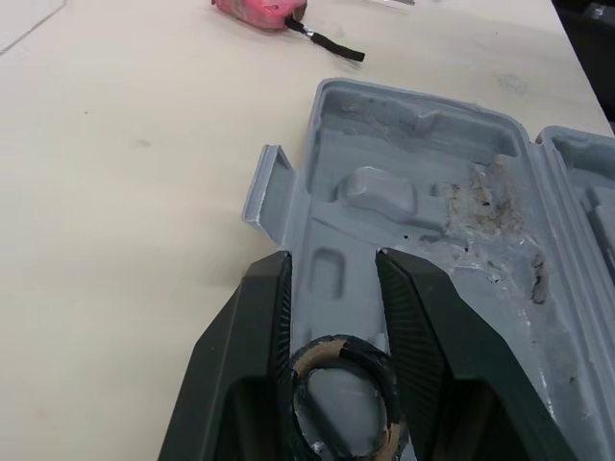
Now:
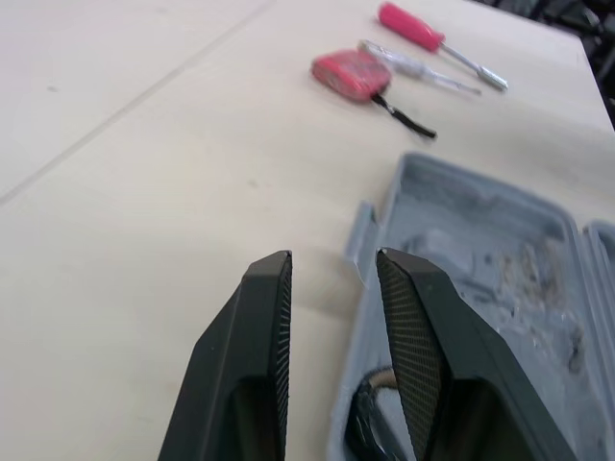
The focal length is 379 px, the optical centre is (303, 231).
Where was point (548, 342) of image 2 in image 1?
[508, 274]
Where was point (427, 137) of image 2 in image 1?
[355, 61]
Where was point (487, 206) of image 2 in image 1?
[427, 129]
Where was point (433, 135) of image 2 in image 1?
[362, 58]
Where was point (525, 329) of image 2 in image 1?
[481, 264]
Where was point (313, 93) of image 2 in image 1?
[215, 28]
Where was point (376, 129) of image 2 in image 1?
[293, 59]
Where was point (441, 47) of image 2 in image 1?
out of view
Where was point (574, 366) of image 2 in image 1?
[538, 297]
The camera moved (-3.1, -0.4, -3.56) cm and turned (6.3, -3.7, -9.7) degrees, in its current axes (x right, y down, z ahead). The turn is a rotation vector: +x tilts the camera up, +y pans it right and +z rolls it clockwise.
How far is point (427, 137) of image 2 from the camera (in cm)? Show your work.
Match in image 1: (355, 61)
Lens distortion: small
With the camera's turn undone = (355, 61) rotated by (-6.3, 3.7, 9.7) degrees = (401, 120)
Parallax in x = 401 − 427 = -26 px
Pixels from centre = 401 − 303 = 98 px
Depth = (focal length × move right − pixels from centre × move ahead) ÷ parallax = (379 × (-3.1) − 98 × (-3.56)) ÷ (-26) = (-1174.9 − (-348.88)) ÷ (-26) = -826.02 ÷ (-26) = 31.8 cm
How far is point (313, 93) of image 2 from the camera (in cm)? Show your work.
Match in image 1: (215, 28)
Lens distortion: small
With the camera's turn undone = (215, 28) rotated by (-6.3, 3.7, 9.7) degrees = (274, 71)
Parallax in x = 274 − 313 = -39 px
Pixels from centre = 274 − 303 = -29 px
Depth = (focal length × move right − pixels from centre × move ahead) ÷ parallax = (379 × (-3.1) − (-29) × (-3.56)) ÷ (-39) = (-1174.9 − 103.24) ÷ (-39) = -1278.14 ÷ (-39) = 32.8 cm
